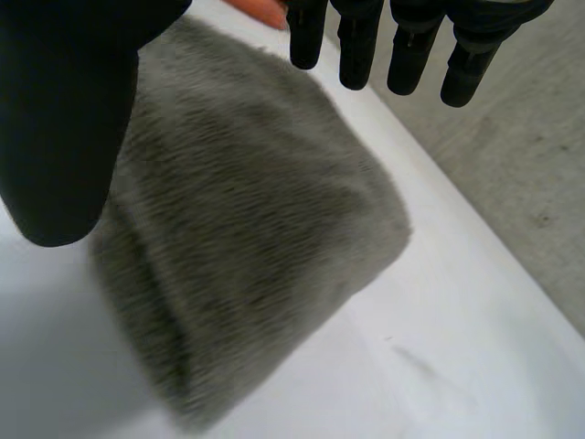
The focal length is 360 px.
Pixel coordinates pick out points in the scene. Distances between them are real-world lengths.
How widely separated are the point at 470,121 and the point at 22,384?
730 millimetres

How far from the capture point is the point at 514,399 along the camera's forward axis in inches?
11.16

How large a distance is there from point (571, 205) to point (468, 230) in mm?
203

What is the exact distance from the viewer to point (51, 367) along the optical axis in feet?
0.415

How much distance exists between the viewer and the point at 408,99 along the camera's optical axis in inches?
28.87

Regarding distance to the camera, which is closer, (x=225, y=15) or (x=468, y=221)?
(x=225, y=15)

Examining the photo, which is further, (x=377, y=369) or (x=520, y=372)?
(x=520, y=372)

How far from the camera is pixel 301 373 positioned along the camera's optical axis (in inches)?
6.76

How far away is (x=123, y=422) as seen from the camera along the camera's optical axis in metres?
0.125

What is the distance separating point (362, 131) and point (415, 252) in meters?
0.213

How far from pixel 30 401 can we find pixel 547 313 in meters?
0.627

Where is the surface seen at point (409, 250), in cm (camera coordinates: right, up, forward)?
(11.3, -3.2, 33.8)

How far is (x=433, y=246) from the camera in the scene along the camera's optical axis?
38.3 cm

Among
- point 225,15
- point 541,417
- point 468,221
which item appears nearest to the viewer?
point 541,417

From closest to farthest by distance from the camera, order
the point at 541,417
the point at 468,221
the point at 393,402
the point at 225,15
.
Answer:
the point at 393,402, the point at 541,417, the point at 225,15, the point at 468,221

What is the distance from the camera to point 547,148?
0.594 metres

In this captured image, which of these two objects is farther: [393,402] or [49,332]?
[393,402]

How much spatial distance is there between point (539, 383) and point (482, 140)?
0.450 meters

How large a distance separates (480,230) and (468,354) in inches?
14.04

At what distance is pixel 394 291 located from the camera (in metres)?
0.272

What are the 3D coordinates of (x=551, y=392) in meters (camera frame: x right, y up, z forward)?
(0.249, -0.167, 0.338)

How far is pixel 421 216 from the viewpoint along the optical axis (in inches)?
16.70

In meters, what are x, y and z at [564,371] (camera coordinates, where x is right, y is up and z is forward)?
(0.310, -0.175, 0.402)
